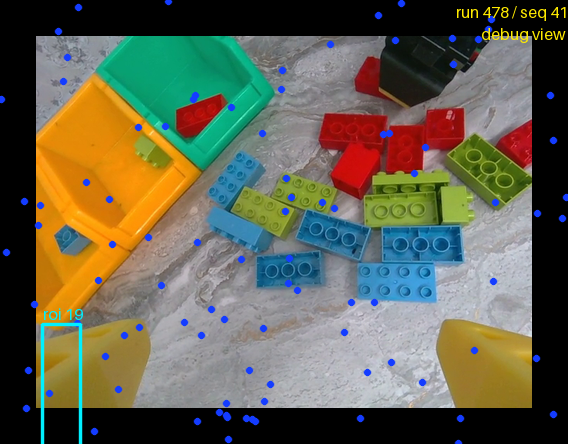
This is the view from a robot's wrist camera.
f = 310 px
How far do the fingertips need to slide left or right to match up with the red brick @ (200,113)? left: 110 millimetres
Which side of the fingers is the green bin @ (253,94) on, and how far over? left: 42 millimetres
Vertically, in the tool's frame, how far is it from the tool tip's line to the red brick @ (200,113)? up: 32 millimetres
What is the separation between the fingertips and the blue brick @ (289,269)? approximately 197 millimetres
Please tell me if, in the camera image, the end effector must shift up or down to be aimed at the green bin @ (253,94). up
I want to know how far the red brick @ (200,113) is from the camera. approximately 365 millimetres
